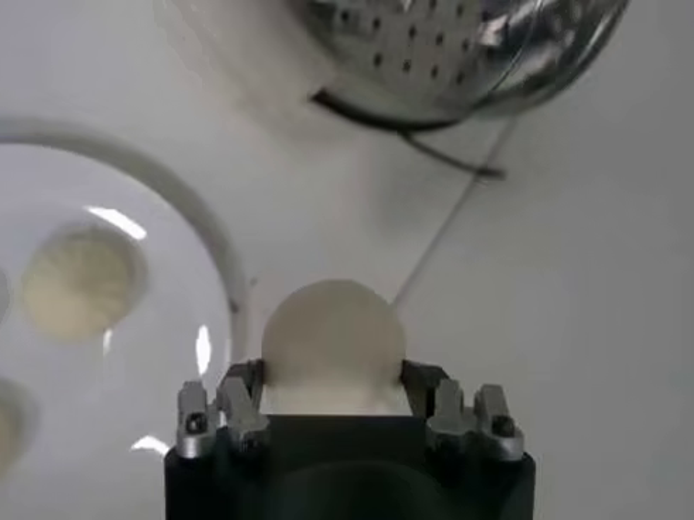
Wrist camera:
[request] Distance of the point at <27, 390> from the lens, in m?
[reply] 0.352 meters
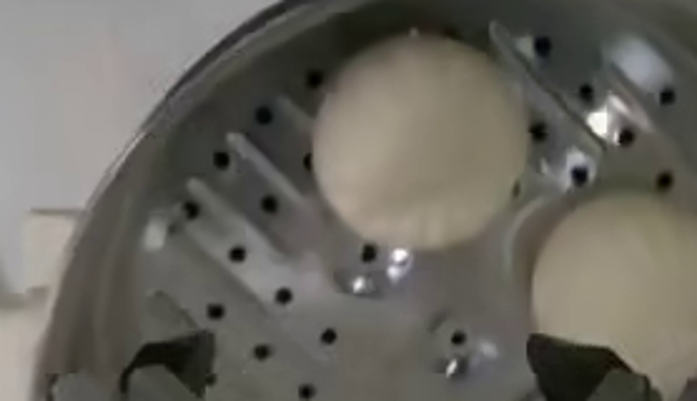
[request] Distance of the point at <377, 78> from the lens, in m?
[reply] 0.274 meters
